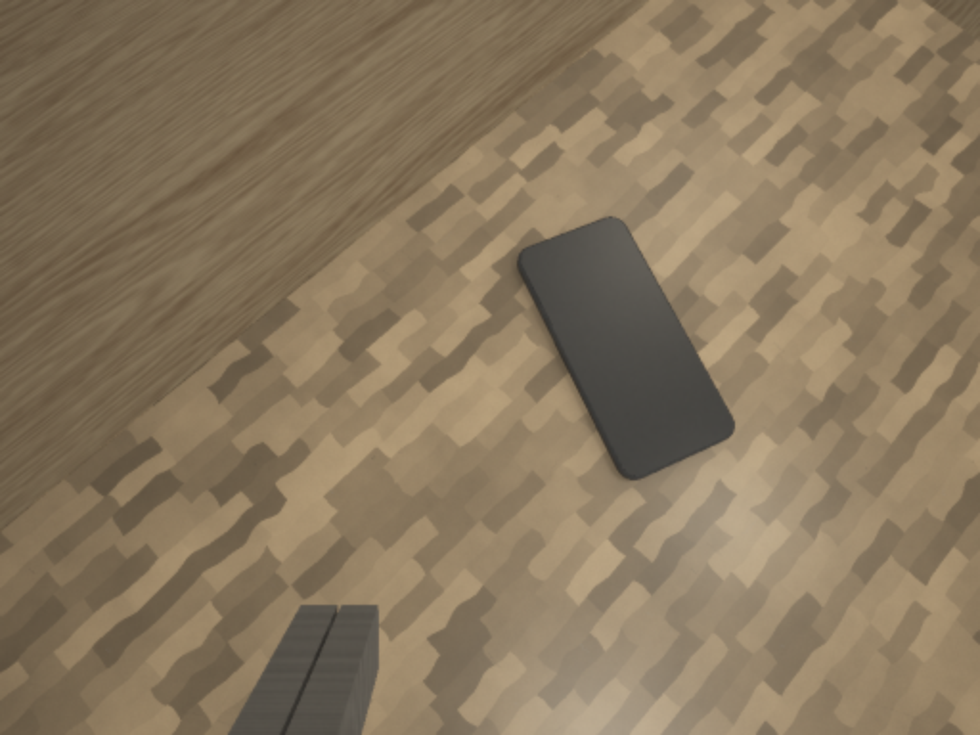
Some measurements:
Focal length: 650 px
[request] Is the separation between the phone and the tool tip below 40 cm?
[reply] yes
[request] Is the separation between pixel (92, 722) and the tool tip below 20 cm?
[reply] no
[request] Is the separation between pixel (515, 703) and the tool tip below 50 cm?
[reply] yes
[request] Is the separation between pixel (714, 129) and the tool tip below 20 cm?
[reply] no
